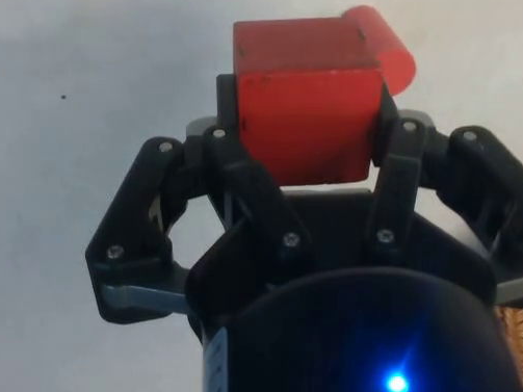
- Where along the depth axis is the red block at (309,75), counting from the camera, in cm? A rough figure will do.
= 18
- check: width of the red block at (309,75) < 2 centimeters?
= no
